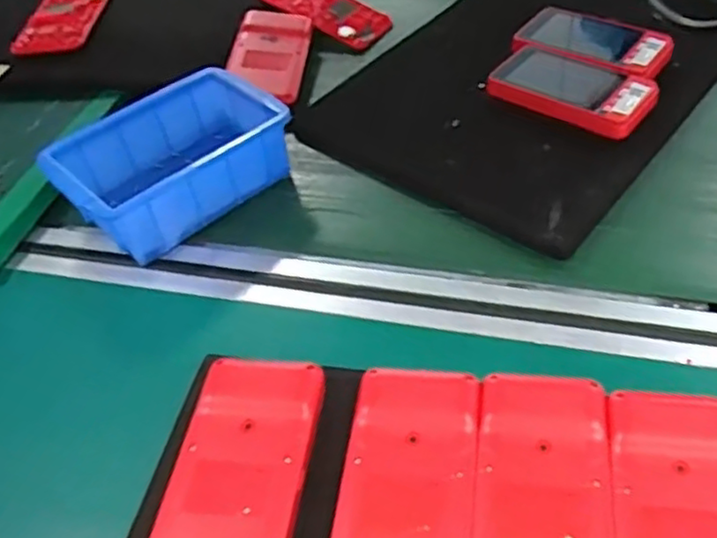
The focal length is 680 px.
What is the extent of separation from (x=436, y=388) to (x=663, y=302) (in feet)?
0.529

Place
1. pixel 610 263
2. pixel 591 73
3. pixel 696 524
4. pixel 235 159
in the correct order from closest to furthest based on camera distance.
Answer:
pixel 696 524 → pixel 610 263 → pixel 235 159 → pixel 591 73

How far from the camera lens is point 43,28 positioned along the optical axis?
63.8cm

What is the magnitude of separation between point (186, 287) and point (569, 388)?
26.0cm

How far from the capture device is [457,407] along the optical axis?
338 millimetres

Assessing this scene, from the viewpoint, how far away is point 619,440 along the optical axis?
31.5cm

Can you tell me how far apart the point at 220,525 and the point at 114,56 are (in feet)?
1.756

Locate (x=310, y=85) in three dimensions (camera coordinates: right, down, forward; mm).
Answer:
(-41, -162, 604)

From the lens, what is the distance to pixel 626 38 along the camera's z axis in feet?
1.774

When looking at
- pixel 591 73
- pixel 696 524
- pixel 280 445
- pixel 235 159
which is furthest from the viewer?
pixel 591 73

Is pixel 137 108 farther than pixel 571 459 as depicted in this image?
Yes

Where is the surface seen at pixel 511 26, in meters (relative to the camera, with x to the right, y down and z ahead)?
(0.136, -0.216, 0.589)

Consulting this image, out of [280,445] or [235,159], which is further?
[235,159]

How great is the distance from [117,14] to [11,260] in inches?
13.36

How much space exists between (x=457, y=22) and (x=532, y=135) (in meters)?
0.168

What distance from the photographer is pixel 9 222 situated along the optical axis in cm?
49.3

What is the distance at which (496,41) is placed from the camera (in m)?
0.579

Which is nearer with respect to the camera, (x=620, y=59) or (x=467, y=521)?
(x=467, y=521)

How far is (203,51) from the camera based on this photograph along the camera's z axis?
2.490 ft

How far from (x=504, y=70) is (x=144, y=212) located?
0.296 meters

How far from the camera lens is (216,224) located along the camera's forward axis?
1.619ft

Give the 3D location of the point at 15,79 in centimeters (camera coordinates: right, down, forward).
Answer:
(-29.7, -16.5, 62.3)

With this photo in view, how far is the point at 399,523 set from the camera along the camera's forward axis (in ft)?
1.008
